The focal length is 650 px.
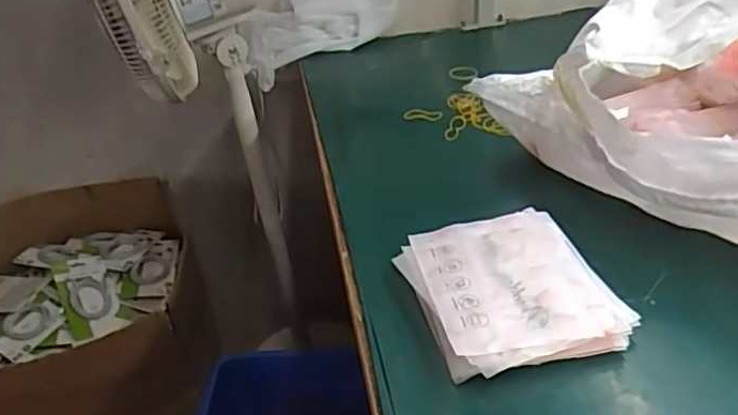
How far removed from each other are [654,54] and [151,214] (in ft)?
3.729

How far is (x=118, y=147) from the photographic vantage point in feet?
4.504

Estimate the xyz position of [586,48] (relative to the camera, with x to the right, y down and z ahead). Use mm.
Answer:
(246, -180, 737)

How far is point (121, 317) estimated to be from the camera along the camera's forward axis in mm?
1278

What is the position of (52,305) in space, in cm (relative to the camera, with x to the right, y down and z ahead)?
(-61.4, 19.0, 125.3)

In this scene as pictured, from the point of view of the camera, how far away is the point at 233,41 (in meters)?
1.092

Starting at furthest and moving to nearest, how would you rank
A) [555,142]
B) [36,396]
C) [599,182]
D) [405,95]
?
1. [405,95]
2. [36,396]
3. [555,142]
4. [599,182]

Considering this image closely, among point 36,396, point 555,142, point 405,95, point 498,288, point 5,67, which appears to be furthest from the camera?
point 5,67

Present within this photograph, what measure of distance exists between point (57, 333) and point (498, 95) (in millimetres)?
936

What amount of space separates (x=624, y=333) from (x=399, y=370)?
0.642ft

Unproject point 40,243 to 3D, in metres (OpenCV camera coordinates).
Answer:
(-0.726, 0.079, 1.428)

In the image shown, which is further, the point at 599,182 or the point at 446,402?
the point at 599,182

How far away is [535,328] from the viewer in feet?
1.839

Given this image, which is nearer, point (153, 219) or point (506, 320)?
point (506, 320)

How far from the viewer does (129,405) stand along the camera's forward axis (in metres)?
1.059

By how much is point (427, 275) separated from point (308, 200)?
2.720 feet

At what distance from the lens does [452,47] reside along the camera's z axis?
129.1 centimetres

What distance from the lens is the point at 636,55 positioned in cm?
68.3

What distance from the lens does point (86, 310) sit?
1262mm

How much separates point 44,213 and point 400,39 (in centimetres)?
88.9

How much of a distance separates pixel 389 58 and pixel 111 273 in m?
0.717

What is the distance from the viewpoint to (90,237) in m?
1.437

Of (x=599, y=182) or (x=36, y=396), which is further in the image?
(x=36, y=396)
